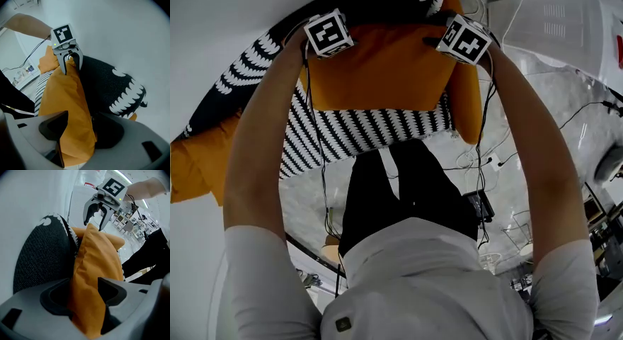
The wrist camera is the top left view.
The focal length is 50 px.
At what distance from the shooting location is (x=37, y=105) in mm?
387

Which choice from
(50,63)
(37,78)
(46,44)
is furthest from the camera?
(37,78)

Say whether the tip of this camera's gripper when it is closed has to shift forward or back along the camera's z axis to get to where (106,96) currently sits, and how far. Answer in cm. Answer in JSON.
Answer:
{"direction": "forward", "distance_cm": 7.4}

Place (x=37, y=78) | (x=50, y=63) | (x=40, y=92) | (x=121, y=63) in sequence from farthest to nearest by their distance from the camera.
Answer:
1. (x=37, y=78)
2. (x=50, y=63)
3. (x=40, y=92)
4. (x=121, y=63)

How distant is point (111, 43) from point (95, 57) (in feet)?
0.39

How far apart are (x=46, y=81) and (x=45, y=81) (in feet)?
0.12

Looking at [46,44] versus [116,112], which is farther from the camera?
[46,44]

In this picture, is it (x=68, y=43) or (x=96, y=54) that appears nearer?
(x=68, y=43)

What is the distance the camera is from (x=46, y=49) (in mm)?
845

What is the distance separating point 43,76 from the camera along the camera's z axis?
0.77 meters

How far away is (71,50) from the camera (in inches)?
6.93

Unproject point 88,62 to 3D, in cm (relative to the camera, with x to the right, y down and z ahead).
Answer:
(1.9, -11.6, 24.8)

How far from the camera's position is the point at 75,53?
0.20 meters

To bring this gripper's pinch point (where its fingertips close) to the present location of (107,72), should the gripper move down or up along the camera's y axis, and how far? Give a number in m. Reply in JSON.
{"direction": "up", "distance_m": 0.101}

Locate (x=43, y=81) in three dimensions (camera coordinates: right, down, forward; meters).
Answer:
(-0.693, -0.069, 0.668)

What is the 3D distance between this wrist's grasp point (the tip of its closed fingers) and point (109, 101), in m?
0.12

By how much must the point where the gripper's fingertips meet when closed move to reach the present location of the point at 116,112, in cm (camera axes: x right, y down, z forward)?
(13.0, 3.7, 4.6)

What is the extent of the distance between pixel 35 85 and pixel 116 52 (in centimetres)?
225.9

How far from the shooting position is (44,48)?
3.934 ft

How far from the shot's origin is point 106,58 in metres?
0.20

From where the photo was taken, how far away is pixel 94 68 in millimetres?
219

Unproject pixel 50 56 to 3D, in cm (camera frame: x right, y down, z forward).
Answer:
(-66.0, -58.6, 78.4)

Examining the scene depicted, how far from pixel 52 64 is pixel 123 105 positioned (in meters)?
1.09

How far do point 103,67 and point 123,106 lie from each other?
0.15 metres

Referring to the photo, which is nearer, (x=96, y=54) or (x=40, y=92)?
(x=96, y=54)

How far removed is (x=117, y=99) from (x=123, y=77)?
69mm

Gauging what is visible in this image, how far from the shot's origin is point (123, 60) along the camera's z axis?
147mm
